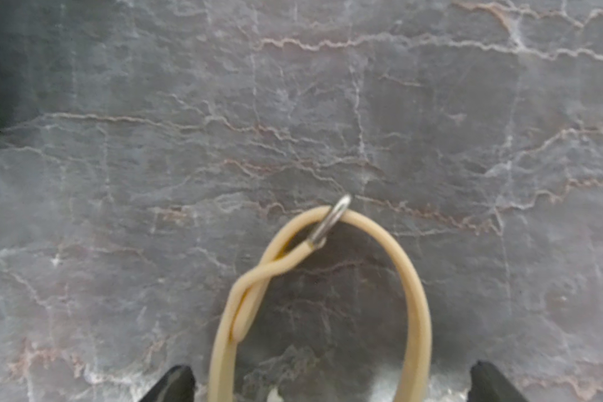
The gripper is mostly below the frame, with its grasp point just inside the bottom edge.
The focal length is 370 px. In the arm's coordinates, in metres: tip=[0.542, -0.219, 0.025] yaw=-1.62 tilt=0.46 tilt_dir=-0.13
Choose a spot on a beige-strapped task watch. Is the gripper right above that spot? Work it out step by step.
Beige-strapped task watch: pixel (422, 334)
Going straight down, the gripper lands at: (328, 370)
Offset right in the image ~ 0.026 m
Offset up in the image ~ 0.010 m
Image right, in the arm's axes = (cos(yaw), sin(yaw)) = (cos(-1.62), sin(-1.62)) = (-0.049, -0.999)
Image up, in the arm's axes = (-sin(yaw), cos(yaw)) = (0.999, -0.049)
Move = offset right * image right + offset up * image up = 0.026 * (-0.049, -0.999) + 0.010 * (0.999, -0.049) = (0.009, -0.026) m
New position = tip + move = (0.542, -0.219) + (0.009, -0.026) = (0.551, -0.245) m
Length of the move = sqrt(0.009**2 + (-0.026)**2) = 0.028 m
Lined up (within 0.02 m)? 0.028 >= 0.02, so no
